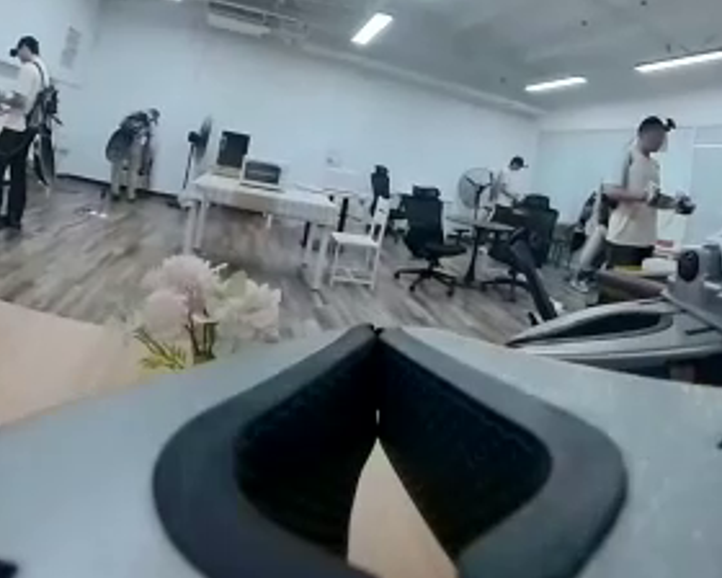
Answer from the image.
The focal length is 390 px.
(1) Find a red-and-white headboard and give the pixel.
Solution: no red-and-white headboard visible
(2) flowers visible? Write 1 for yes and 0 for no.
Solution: 1
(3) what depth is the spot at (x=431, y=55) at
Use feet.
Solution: 16.0
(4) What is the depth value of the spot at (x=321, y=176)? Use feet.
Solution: 18.0
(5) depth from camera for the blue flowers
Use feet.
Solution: not found
